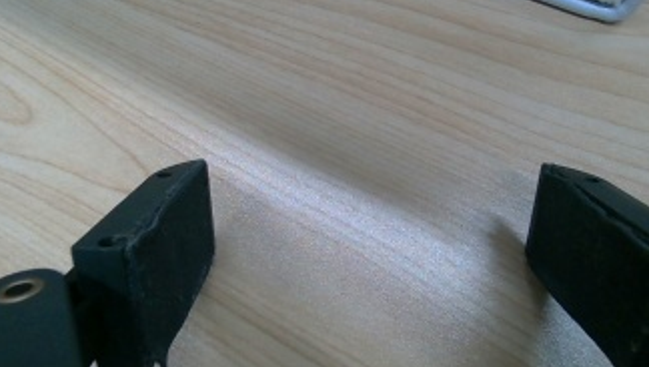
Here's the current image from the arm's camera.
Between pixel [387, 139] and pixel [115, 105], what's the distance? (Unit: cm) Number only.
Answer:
7.7
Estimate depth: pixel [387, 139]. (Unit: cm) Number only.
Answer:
11.7
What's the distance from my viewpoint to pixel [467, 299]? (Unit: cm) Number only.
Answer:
9.8
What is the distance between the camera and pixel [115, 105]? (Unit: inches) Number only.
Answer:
4.9
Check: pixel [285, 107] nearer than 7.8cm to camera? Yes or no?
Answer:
no
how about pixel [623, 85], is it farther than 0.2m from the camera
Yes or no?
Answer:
no
